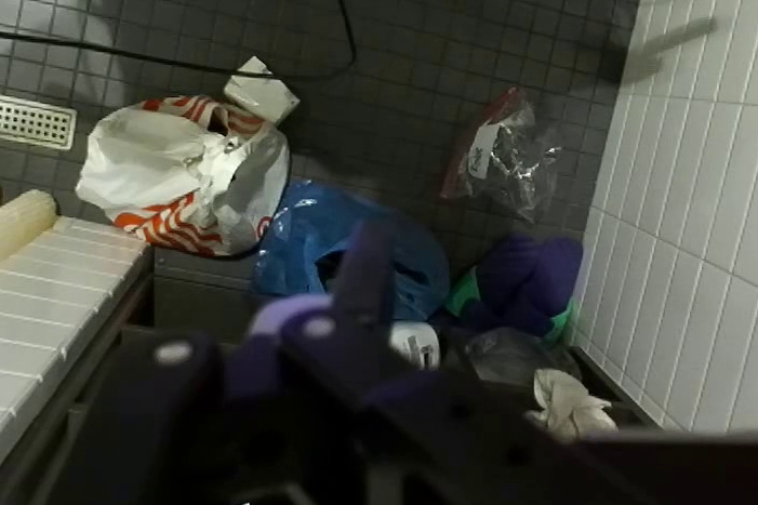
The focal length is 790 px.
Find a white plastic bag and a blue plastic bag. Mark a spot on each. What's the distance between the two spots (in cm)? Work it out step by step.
White plastic bag: at (150, 145), depth ≈ 122.3 cm
Blue plastic bag: at (319, 215), depth ≈ 130.5 cm
Difference in the image plane ≈ 27.0 cm
Depth difference = 130.5 - 122.3 = 8.2 cm
Straight-line distance = √(difference in the image plane² + depth difference²) = √(27.0² + 8.2²) = 28.2 cm
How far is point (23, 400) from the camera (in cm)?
72.5
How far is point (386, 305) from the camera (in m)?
0.130
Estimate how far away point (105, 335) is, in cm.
101.2
